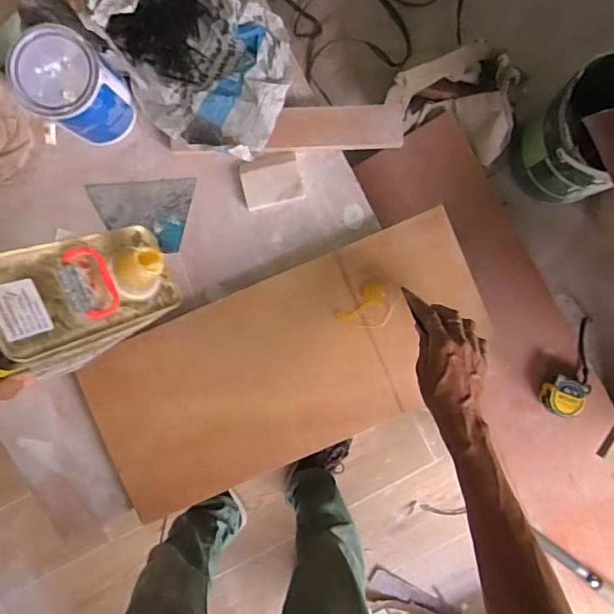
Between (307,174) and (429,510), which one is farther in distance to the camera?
(429,510)

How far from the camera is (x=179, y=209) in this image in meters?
0.725

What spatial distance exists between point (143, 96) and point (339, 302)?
378mm

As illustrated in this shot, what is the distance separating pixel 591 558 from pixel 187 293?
0.875 m

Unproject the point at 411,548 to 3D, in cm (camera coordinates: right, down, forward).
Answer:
(28.2, 64.7, 134.7)

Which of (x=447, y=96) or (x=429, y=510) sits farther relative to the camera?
(x=429, y=510)

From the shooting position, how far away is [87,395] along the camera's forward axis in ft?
2.378

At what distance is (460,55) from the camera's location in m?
0.752

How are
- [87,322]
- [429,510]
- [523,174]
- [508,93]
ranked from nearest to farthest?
[87,322] < [508,93] < [523,174] < [429,510]

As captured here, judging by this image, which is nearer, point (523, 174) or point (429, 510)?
point (523, 174)

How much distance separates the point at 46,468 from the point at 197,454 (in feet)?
0.718

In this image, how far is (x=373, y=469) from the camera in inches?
53.38

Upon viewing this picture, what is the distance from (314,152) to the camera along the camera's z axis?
71.3cm

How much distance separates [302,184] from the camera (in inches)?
27.73

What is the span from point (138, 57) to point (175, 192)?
0.182 metres

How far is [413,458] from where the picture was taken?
129.8 centimetres

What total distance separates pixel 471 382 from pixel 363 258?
236 millimetres

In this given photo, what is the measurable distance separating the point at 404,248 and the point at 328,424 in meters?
0.267

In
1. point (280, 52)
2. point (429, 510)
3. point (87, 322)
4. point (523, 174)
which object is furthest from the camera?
point (429, 510)

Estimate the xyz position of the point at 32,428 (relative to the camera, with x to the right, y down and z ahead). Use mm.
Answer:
(-384, 172, 750)

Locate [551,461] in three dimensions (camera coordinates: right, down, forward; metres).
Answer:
(0.443, 0.280, 0.895)

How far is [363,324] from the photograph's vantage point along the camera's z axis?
0.705m

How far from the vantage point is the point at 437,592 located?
1414 mm
